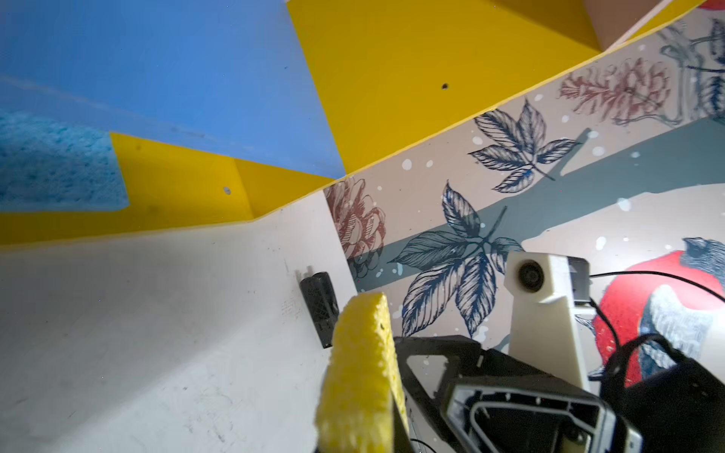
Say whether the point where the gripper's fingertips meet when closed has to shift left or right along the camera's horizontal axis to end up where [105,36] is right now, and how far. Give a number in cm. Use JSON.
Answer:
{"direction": "left", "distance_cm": 8.5}

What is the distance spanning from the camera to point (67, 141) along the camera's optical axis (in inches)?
6.42

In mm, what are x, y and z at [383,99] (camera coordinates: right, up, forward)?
(24, 121, 271)

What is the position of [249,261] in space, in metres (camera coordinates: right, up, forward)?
(-0.135, -0.046, 0.308)

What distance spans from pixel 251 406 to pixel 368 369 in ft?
0.805

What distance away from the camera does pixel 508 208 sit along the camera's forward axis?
1.761 feet

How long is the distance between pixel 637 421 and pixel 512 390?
0.123m

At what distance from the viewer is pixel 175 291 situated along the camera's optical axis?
0.718 ft

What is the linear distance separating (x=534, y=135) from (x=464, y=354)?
0.497 metres

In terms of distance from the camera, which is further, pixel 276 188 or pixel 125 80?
pixel 276 188

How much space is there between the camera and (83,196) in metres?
0.162

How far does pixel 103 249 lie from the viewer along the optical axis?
184 millimetres

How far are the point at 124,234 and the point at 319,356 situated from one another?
0.278m

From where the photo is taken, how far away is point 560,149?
50.2 centimetres

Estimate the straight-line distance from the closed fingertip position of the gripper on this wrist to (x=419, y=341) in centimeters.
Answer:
9.4

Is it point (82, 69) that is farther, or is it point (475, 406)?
point (475, 406)

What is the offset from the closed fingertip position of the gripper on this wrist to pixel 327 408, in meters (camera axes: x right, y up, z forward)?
(-0.008, 0.006, -0.028)

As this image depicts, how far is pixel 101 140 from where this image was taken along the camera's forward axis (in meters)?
0.181

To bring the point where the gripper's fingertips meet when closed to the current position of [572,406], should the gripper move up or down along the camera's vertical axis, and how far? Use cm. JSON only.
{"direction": "down", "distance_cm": 3.5}

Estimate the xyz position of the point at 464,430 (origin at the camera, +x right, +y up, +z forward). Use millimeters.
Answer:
(47, -88, 115)

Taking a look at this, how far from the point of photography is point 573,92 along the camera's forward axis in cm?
49.1

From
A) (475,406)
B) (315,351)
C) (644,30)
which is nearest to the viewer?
(475,406)

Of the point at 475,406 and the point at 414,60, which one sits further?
the point at 414,60

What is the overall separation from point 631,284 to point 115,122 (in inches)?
28.66

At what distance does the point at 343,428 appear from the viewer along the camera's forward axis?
61mm

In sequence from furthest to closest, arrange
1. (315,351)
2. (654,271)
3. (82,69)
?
(654,271) → (315,351) → (82,69)

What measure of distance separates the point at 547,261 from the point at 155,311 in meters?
0.293
